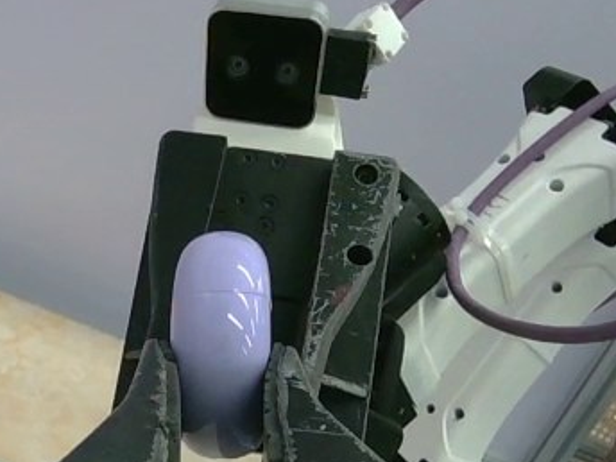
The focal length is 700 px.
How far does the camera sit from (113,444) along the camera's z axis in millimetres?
88

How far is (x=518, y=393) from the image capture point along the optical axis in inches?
18.68

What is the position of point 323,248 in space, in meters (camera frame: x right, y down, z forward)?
(0.004, 0.005, 0.208)

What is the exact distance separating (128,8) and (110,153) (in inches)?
5.94

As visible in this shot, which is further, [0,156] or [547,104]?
[0,156]

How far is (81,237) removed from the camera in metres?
0.775

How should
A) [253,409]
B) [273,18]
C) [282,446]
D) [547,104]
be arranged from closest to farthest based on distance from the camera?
[282,446], [253,409], [273,18], [547,104]

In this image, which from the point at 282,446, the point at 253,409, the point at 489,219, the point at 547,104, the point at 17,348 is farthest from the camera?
the point at 17,348

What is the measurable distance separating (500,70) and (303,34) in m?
0.513

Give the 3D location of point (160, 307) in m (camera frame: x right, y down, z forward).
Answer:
(-0.041, 0.021, 0.189)

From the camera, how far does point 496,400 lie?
473mm

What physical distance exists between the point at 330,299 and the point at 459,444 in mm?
322

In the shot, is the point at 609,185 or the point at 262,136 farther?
the point at 609,185

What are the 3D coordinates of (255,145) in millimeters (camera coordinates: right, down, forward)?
(-20, -31, 257)

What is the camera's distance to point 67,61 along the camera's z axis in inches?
28.38

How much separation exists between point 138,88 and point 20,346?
11.49 inches

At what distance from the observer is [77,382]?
25.52 inches

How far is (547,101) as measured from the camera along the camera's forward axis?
42.3 centimetres

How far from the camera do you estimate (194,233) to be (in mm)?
208

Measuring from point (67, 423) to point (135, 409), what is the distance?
0.538m

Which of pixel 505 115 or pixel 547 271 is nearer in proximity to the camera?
pixel 547 271

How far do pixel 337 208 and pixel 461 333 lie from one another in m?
0.213

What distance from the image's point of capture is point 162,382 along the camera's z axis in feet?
0.380
